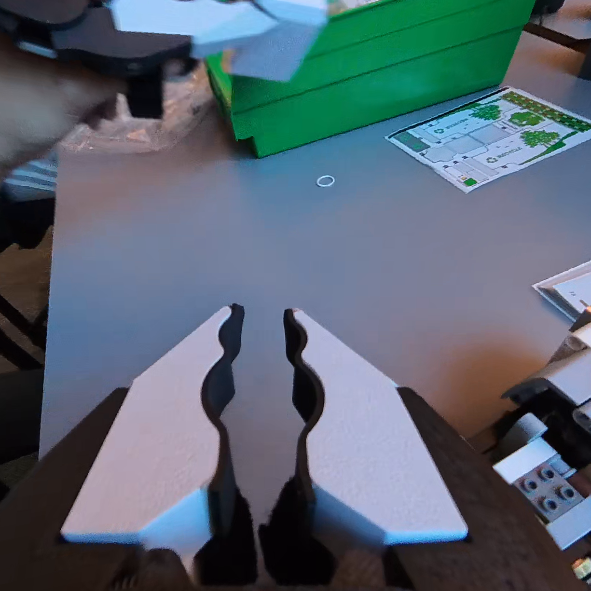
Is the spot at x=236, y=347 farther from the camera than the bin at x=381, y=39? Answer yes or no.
No
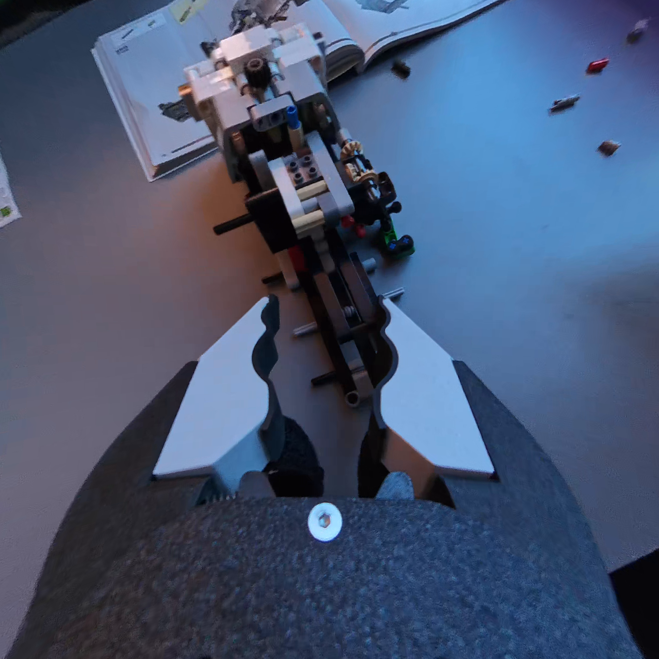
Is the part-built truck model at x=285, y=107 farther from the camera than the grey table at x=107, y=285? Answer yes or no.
No
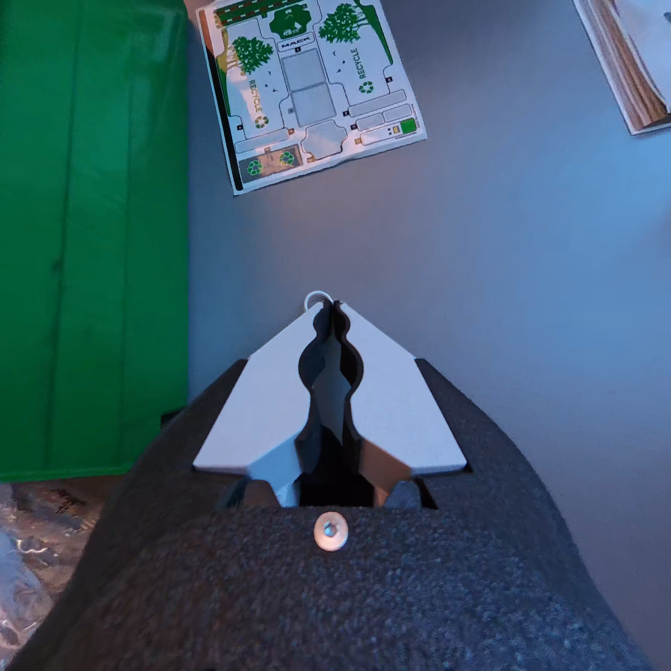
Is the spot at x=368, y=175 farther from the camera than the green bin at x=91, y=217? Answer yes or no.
Yes
